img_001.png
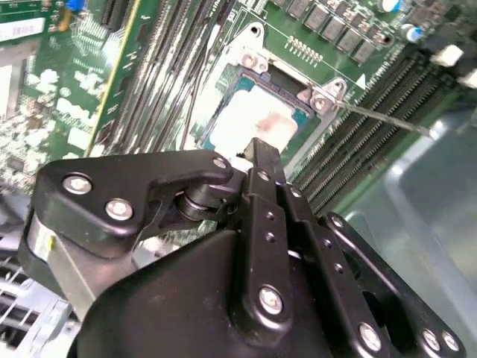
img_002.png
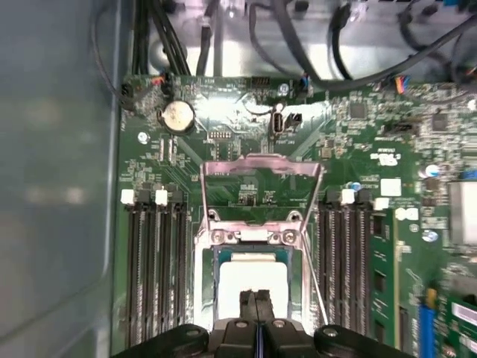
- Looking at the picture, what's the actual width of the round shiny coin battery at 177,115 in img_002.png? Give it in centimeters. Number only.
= 2.2
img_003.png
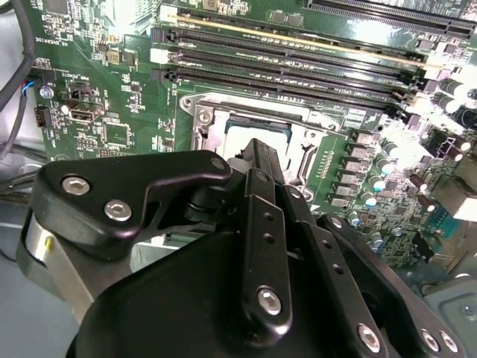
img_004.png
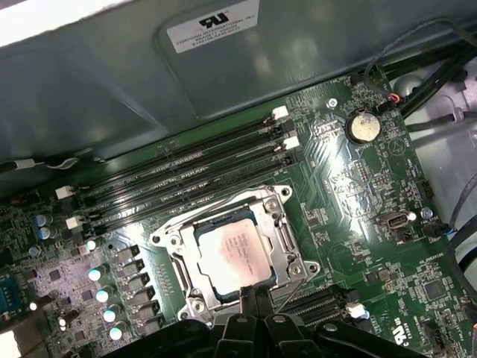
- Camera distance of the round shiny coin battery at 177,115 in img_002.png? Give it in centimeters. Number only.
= 19.5
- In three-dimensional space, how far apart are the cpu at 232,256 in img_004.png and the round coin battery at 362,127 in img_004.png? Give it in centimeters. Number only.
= 12.4
